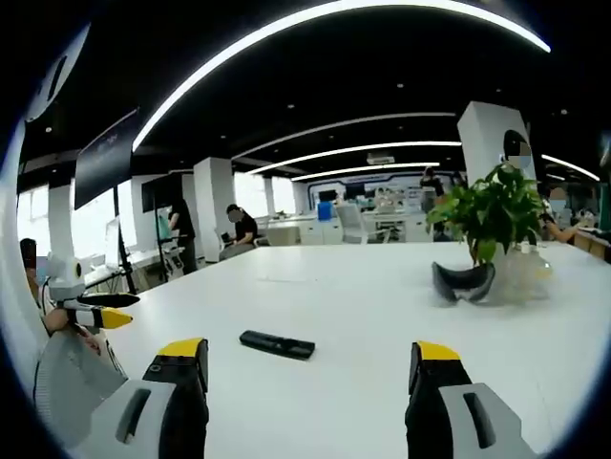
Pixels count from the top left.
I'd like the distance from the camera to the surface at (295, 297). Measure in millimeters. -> 540
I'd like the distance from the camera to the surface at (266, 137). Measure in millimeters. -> 3422
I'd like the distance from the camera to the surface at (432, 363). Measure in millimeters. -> 72
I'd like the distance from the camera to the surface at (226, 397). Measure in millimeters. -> 208
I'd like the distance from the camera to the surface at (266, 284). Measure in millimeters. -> 665
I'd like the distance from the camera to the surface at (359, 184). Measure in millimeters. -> 4955
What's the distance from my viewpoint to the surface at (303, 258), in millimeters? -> 974
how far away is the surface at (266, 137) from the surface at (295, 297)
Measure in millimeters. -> 3703
